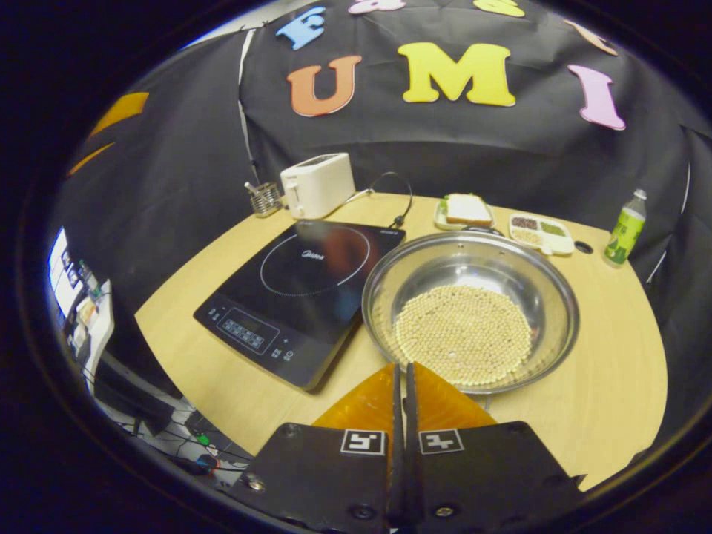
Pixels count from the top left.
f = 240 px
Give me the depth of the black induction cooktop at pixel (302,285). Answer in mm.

About 343mm.

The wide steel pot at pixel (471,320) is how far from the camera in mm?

About 281mm from the camera.

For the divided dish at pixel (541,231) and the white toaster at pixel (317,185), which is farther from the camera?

The white toaster is further away.

